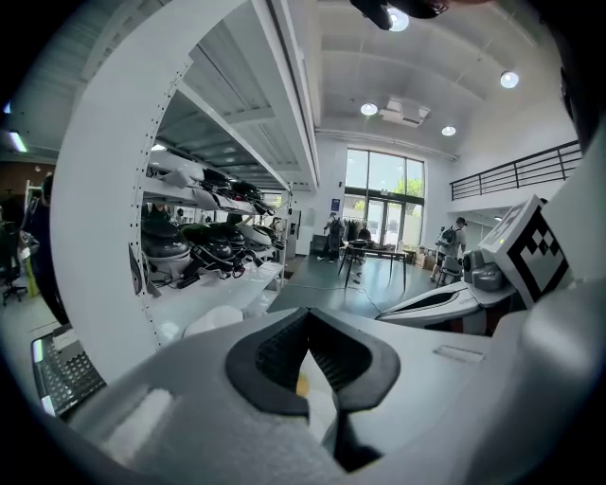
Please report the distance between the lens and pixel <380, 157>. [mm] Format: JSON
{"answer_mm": 4826}
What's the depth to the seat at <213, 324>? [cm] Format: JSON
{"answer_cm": 59.8}
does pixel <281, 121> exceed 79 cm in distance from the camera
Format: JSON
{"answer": true}
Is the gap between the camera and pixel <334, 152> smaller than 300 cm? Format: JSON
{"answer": false}
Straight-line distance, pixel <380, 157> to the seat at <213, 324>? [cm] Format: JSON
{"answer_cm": 657.8}
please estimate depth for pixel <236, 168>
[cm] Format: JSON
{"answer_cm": 129.7}
